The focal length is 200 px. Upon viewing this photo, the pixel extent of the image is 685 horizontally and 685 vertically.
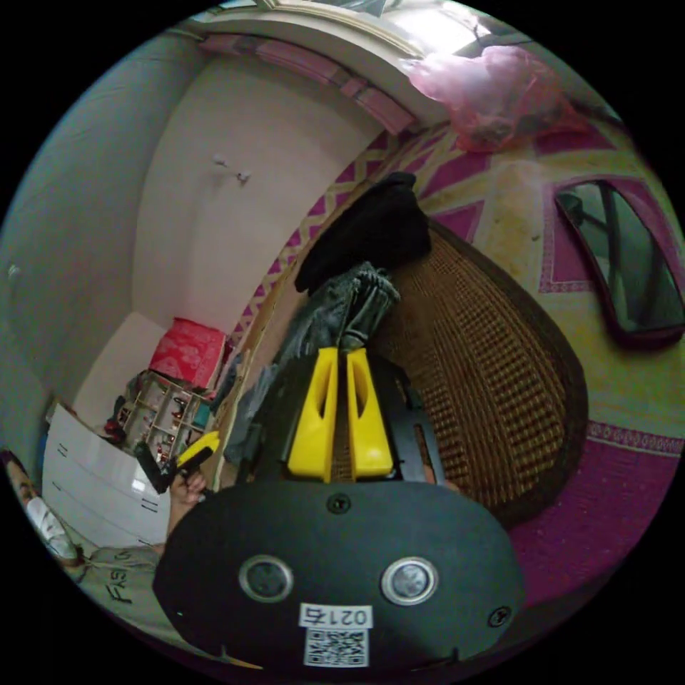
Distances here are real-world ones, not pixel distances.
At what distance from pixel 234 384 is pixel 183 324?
2721 mm

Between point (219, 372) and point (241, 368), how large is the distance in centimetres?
235.3

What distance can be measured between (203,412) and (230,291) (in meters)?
2.000

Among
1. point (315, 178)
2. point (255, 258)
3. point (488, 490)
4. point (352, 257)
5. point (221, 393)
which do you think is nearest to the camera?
point (488, 490)

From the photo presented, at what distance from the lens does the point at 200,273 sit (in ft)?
7.185

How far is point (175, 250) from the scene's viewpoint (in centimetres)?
188.4

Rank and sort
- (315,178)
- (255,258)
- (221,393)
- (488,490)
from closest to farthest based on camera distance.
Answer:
(488,490)
(221,393)
(315,178)
(255,258)

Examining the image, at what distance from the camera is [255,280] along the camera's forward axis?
2344 millimetres

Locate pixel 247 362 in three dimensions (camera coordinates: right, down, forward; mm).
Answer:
(-562, 89, 1077)

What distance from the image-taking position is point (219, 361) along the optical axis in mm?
2872

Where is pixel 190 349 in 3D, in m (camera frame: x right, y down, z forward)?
(-2.439, 0.043, 2.651)

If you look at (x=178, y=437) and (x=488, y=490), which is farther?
(x=178, y=437)

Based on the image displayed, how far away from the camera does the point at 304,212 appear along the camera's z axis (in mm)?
1759

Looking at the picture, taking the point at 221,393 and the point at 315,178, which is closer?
the point at 221,393

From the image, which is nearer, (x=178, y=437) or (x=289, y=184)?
(x=289, y=184)

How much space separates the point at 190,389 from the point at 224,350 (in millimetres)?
858

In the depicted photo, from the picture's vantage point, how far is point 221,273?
2229mm

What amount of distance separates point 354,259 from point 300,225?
6.294 feet

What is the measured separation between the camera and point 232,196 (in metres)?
1.546

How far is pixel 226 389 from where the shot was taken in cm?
106.5

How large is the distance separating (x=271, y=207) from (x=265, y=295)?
1137mm

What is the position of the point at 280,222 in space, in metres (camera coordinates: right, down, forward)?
(-0.677, -1.303, 1.829)

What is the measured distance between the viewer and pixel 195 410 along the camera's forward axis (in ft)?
8.770
